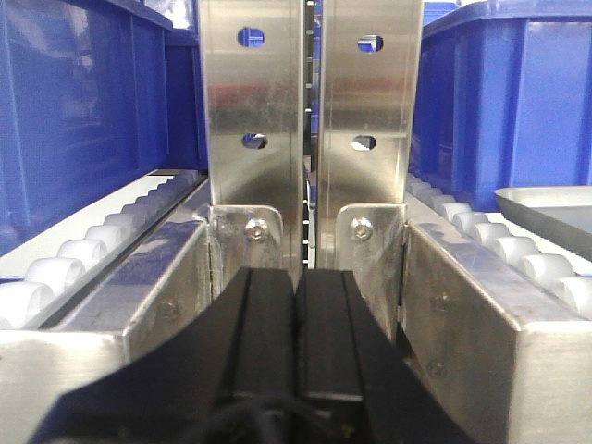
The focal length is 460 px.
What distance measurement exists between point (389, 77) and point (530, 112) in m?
0.220

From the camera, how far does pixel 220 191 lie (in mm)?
208

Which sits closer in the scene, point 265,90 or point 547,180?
point 265,90

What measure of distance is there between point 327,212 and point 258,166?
0.128 feet

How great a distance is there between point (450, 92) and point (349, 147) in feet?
0.709

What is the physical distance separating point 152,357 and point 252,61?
16.2cm

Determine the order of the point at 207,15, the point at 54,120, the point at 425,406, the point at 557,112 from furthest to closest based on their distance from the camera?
the point at 557,112 → the point at 54,120 → the point at 207,15 → the point at 425,406

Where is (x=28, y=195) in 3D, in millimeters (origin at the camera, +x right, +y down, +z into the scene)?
(-168, -4, 301)

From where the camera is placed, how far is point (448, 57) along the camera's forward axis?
0.393 meters

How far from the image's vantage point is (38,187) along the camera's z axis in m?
0.300

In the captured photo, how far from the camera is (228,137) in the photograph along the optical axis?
0.213m

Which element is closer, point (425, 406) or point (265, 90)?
point (425, 406)

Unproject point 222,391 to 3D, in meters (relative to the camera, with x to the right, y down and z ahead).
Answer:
(-0.010, 0.029, 0.070)

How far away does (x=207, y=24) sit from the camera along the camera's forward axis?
20.8 centimetres

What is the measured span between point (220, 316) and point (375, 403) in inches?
1.44

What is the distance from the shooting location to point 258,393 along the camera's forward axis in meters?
0.070

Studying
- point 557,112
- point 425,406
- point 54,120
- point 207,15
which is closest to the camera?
point 425,406

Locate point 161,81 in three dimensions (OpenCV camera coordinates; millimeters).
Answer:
(-134, -129, 494)

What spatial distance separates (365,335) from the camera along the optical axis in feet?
0.277

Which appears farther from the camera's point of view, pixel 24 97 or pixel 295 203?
pixel 24 97

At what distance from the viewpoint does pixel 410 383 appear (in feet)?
0.232

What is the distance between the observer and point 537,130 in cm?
39.3

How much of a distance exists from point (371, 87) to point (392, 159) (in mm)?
36
